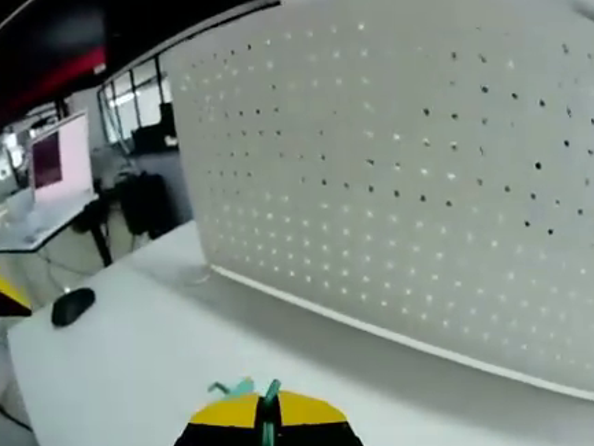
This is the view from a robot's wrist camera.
- Quick one: depth of pixel x=124, y=80, in millimetres? Just the number.
= 4748
- is pixel x=229, y=235 further away than 800 mm from cam
Write 1 for yes and 0 for no.
= 0
- Tell me how far into the scene pixel x=191, y=113 sits, measured from the camera. Answer in millimetres. Just the number.
= 367
- Pixel x=336, y=286 or pixel x=353, y=143: which one is farther away from the camera?
= pixel x=336, y=286
- For this image, determine the depth of pixel x=390, y=85. Answer in millimetres. Just the number.
= 222
